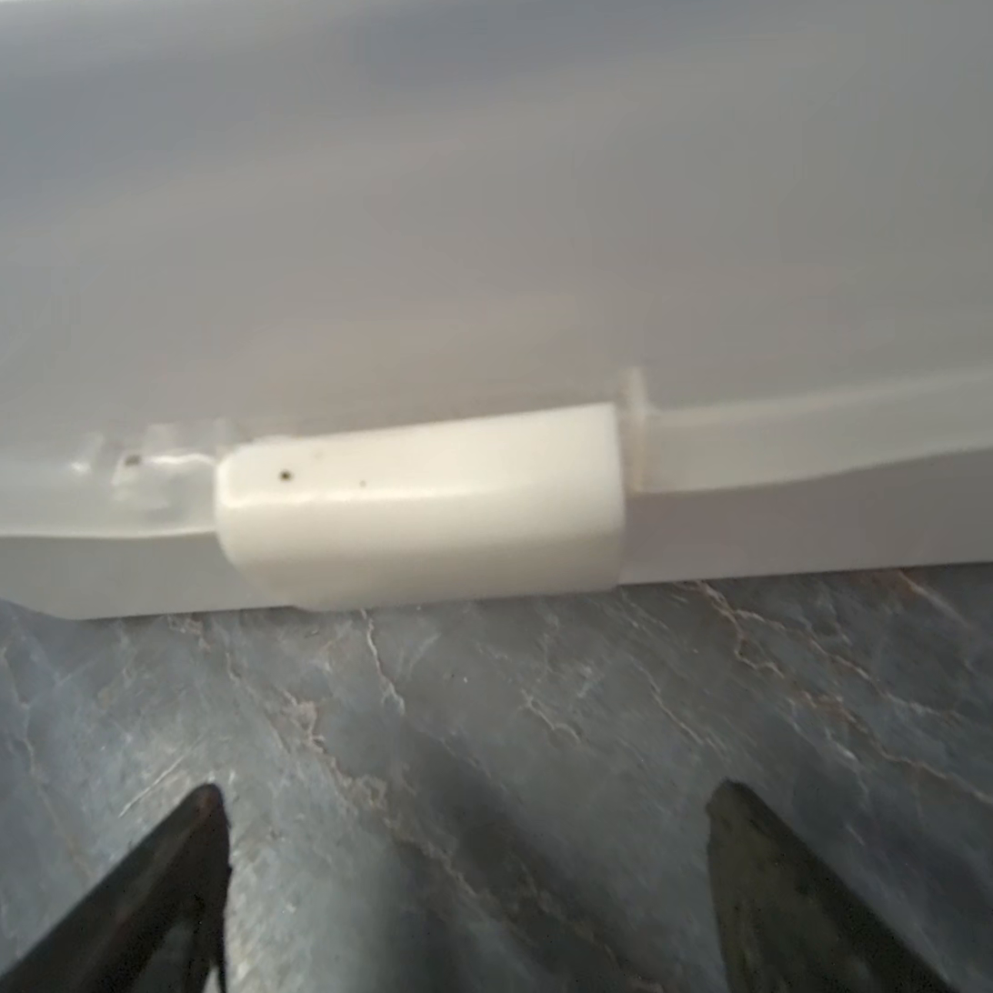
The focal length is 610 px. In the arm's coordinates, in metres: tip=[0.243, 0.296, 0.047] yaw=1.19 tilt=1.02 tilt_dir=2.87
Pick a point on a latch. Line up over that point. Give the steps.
Latch: pixel (421, 512)
Where the gripper would land: (490, 841)
Offset right in the image ≈ 0.004 m
Offset up in the image ≈ 0.026 m
Image right, in the arm's axes = (cos(yaw), sin(yaw)) = (cos(1.19), sin(1.19)) = (0.372, 0.928)
Image up, in the arm's axes = (-sin(yaw), cos(yaw)) = (-0.928, 0.372)
Move = offset right × image right + offset up × image up = 0.004 × (0.372, 0.928) + 0.026 × (-0.928, 0.372) = (-0.023, 0.013) m
New position = tip + move = (0.243, 0.296) + (-0.023, 0.013) = (0.220, 0.309) m
Length of the move = √((-0.023)² + 0.013²) = 0.026 m
Lined up already (within 0.02 m)? 0.026 ≥ 0.02, so no
